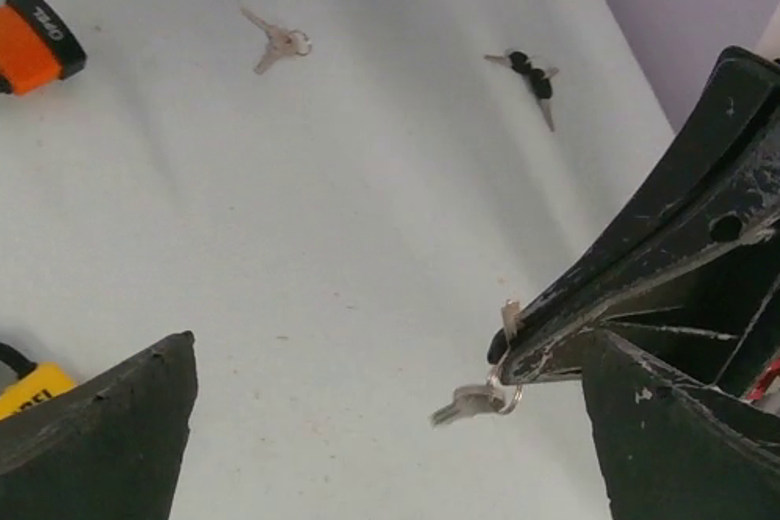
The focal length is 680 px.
### Split the photo with one vertical cut so the key located at (480, 401) and the padlock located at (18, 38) land in different parts: is the key located at (480, 401) in the left or right part?
right

### If the image is covered over from the bottom upward, is the padlock hidden before the key located at (480, 401)?
no

### If the photo were mistakenly rotated 180 degrees and then flipped top-to-bottom, which side of centre would the padlock be on, right or left?
right

### A helper must lay a rope straight from the camera to one object. Which requires the longest rope, the key located at (480, 401) or the padlock?
the padlock

